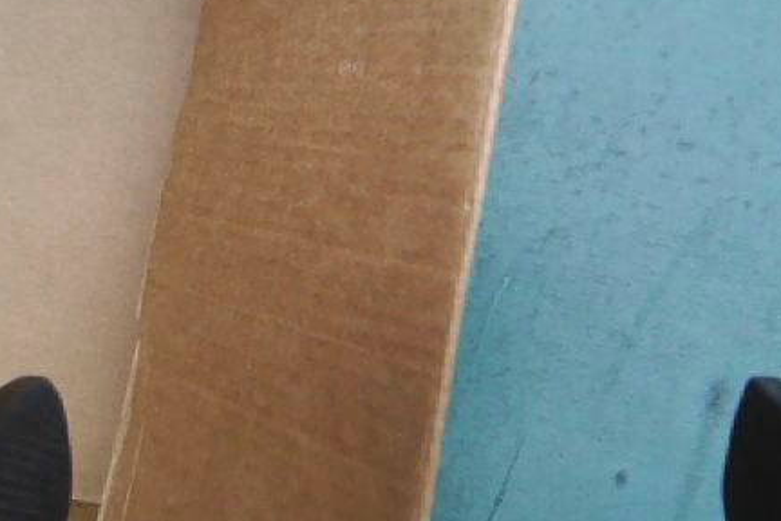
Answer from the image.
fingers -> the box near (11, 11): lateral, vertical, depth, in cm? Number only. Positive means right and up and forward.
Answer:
(-11.3, +3.3, +16.8)
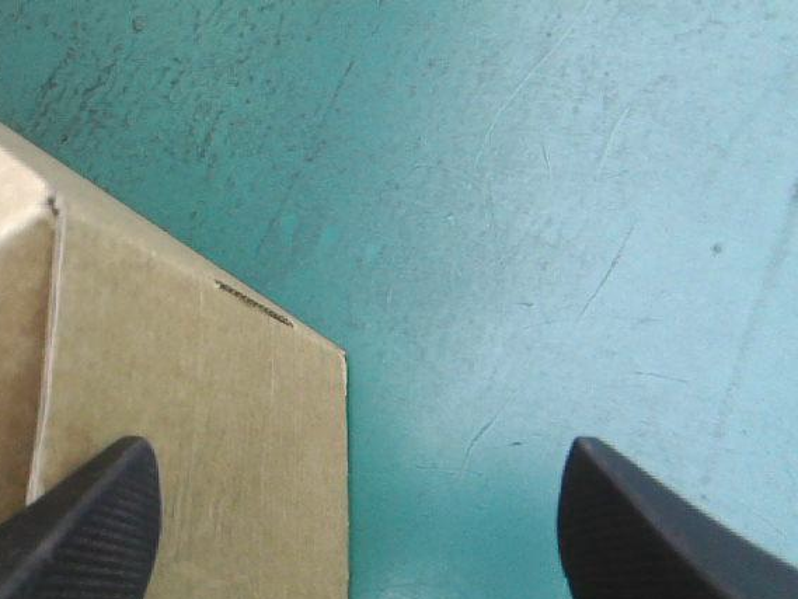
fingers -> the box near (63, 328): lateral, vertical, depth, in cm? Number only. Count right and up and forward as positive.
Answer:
(-4.8, +2.9, +0.1)
